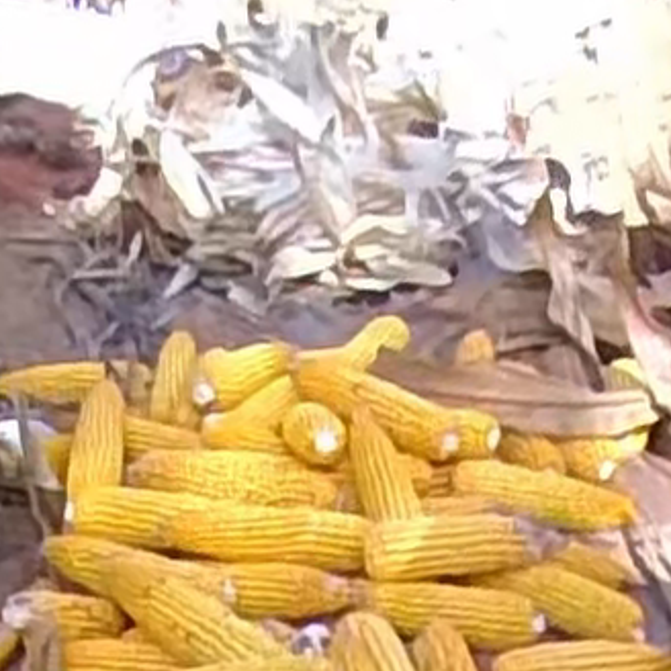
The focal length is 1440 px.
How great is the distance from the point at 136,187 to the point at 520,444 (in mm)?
842

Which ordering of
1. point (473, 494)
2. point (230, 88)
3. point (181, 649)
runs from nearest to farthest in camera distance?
1. point (181, 649)
2. point (473, 494)
3. point (230, 88)

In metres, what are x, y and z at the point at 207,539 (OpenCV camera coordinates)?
(-0.110, 0.176, 1.234)

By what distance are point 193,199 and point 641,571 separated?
0.969m

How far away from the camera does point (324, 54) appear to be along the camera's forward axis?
7.279 feet

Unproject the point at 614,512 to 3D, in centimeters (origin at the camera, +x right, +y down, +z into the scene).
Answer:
(27.5, 17.5, 142.0)

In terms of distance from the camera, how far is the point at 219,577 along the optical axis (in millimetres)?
1197

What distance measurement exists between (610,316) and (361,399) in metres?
0.446

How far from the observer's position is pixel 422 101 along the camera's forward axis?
7.541 feet

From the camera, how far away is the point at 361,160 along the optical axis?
2.069 metres

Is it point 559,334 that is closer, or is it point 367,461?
point 367,461

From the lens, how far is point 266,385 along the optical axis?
58.25 inches

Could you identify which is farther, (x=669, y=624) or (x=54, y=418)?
(x=54, y=418)

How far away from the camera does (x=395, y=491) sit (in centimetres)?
136.6

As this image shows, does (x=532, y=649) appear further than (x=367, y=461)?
No

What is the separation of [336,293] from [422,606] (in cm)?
78.8

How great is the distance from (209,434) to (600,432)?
400 mm

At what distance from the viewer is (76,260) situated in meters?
2.043

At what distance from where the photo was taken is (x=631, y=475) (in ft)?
4.868

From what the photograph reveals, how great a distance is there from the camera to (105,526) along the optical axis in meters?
1.241

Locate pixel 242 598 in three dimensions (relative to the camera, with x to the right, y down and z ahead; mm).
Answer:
(-77, 218, 1186)

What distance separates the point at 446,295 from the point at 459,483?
21.37 inches

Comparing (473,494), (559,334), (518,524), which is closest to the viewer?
(518,524)
